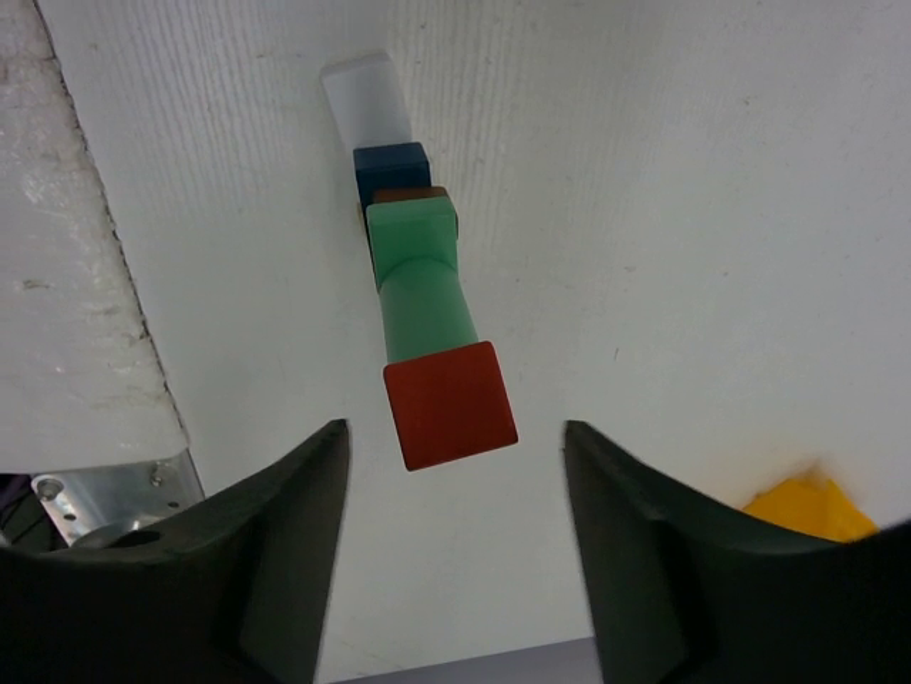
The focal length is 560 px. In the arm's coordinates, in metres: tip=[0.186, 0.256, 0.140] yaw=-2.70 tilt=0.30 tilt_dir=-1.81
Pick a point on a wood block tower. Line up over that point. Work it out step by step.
Wood block tower: at (417, 271)
Going straight down, the gripper lands at: (461, 418)
Error right in the image ≈ -0.004 m
Error up in the image ≈ 0.012 m
Image right, in the arm's axes = (cos(yaw), sin(yaw)) = (cos(-2.70), sin(-2.70)) = (-0.904, -0.427)
Image up, in the arm's axes = (-sin(yaw), cos(yaw)) = (0.427, -0.904)
Move = error right * image right + error up * image up = -0.004 * (-0.904, -0.427) + 0.012 * (0.427, -0.904) = (0.009, -0.009) m
Goal = tip + move = (0.186, 0.256) + (0.009, -0.009) = (0.195, 0.247) m
Distance to move = sqrt(0.009^2 + (-0.009)^2) = 0.013 m
Lined up to begin with (within 0.02 m)? 0.013 < 0.02, so yes
